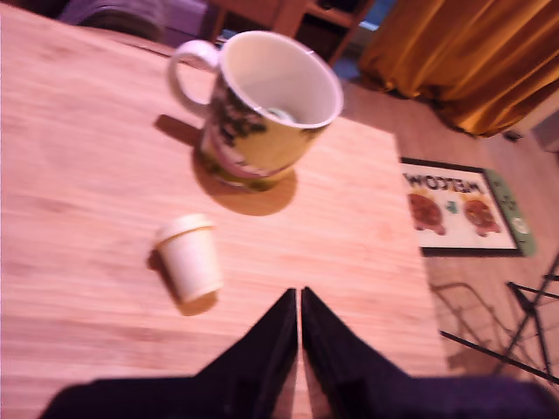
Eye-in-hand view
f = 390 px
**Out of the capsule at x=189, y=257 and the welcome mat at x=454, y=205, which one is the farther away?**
The welcome mat.

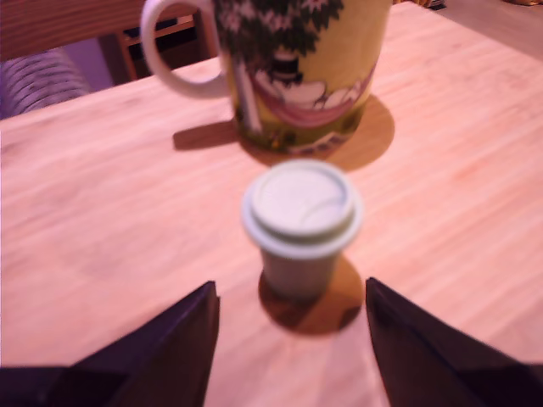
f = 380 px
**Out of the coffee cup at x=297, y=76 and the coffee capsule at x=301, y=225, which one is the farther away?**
The coffee cup.

